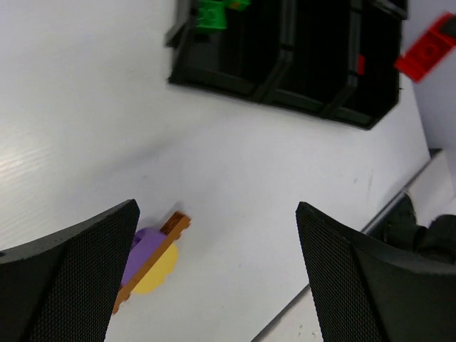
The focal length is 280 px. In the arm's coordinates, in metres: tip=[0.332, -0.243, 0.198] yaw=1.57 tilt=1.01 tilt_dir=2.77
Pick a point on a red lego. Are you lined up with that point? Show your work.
Red lego: pixel (434, 44)
Going straight down, the gripper lands at: (138, 191)
Error right in the picture ≈ 0.245 m
Error up in the picture ≈ 0.150 m
Picture right, in the arm's axes = (cos(yaw), sin(yaw)) = (cos(1.57), sin(1.57)) = (0.001, 1.000)
Picture up, in the arm's axes = (-sin(yaw), cos(yaw)) = (-1.000, 0.001)
Move = error right × picture right + error up × picture up = 0.245 × (0.001, 1.000) + 0.150 × (-1.000, 0.001) = (-0.150, 0.245) m
Goal = tip + move = (0.332, -0.243) + (-0.150, 0.245) = (0.182, 0.002) m
Length of the move = √((-0.150)² + 0.245²) = 0.287 m
Lined up (within 0.02 m)? 0.287 ≥ 0.02, so no
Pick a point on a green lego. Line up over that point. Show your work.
Green lego: pixel (211, 11)
Going straight down, the gripper lands at: (138, 191)
Error right in the picture ≈ 0.073 m
Error up in the picture ≈ 0.214 m
Picture right, in the arm's axes = (cos(yaw), sin(yaw)) = (cos(1.57), sin(1.57)) = (0.001, 1.000)
Picture up, in the arm's axes = (-sin(yaw), cos(yaw)) = (-1.000, 0.001)
Move = error right × picture right + error up × picture up = 0.073 × (0.001, 1.000) + 0.214 × (-1.000, 0.001) = (-0.214, 0.073) m
Goal = tip + move = (0.332, -0.243) + (-0.214, 0.073) = (0.118, -0.170) m
Length of the move = √((-0.214)² + 0.073²) = 0.226 m
Lined up before moving (within 0.02 m)? 0.226 ≥ 0.02, so no
